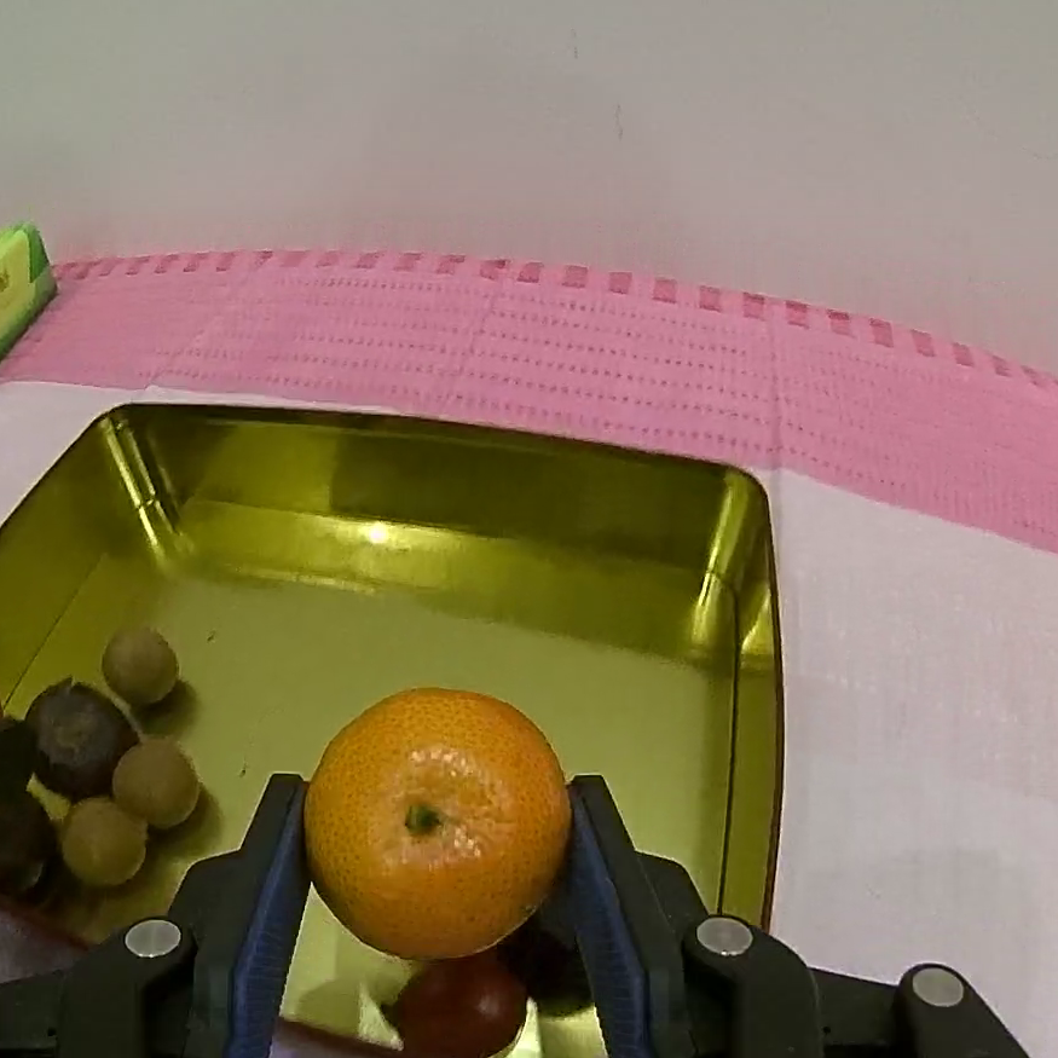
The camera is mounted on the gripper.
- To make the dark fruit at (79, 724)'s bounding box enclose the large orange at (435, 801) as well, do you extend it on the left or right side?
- right
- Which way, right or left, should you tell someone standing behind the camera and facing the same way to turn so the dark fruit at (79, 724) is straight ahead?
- left
